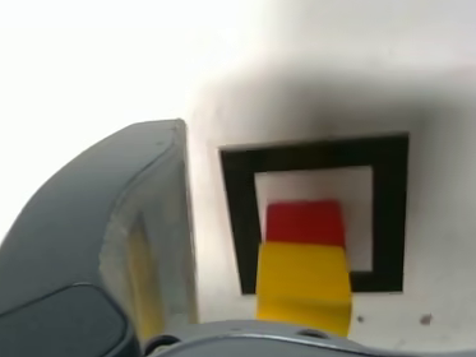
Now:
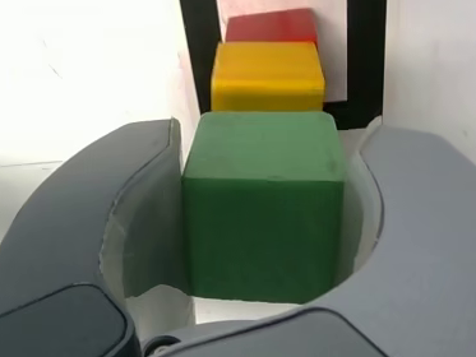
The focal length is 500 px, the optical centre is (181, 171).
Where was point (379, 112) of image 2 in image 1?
[400, 281]
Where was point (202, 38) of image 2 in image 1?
[242, 216]
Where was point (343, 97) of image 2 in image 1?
[369, 268]
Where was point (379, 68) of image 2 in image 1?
[400, 247]
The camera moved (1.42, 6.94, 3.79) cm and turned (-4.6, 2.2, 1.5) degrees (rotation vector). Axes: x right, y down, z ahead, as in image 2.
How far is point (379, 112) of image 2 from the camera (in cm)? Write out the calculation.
Same point in image 1: (400, 281)
Lens distortion: small
Without the rotation = (400, 281) rotated by (4.6, -2.2, -1.5) degrees = (377, 233)
Parallax in y = 233 − 112 = 121 px
Pixels from centre = 233 − 171 = 62 px
Depth = (focal length × move down − pixels from centre × move ahead) / parallax = (500 × 6.94 − 62 × 3.79) / 121 = (3470 − 234.98) / 121 = 3235.02 / 121 = 26.7 cm
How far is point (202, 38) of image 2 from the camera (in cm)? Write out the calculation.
Same point in image 1: (242, 216)
Lens distortion: small
Without the rotation = (242, 216) rotated by (4.6, -2.2, -1.5) degrees = (223, 174)
Parallax in y = 174 − 38 = 136 px
Pixels from centre = 174 − 171 = 3 px
Depth = (focal length × move down − pixels from centre × move ahead) / parallax = (500 × 6.94 − 3 × 3.79) / 136 = (3470 − 11.37) / 136 = 3458.63 / 136 = 25.4 cm
